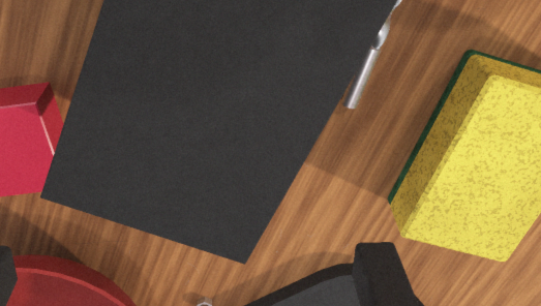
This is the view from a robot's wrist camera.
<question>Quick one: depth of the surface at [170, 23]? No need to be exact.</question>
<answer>20 cm</answer>
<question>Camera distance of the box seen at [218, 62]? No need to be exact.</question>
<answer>21 cm</answer>
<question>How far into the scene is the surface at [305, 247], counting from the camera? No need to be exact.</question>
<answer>37 cm</answer>
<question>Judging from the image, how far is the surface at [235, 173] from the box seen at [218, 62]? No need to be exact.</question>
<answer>5 cm</answer>
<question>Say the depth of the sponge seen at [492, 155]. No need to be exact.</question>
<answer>30 cm</answer>
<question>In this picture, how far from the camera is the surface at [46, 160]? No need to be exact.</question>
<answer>30 cm</answer>
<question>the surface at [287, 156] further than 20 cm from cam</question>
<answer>yes</answer>
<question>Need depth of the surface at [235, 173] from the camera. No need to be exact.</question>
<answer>24 cm</answer>
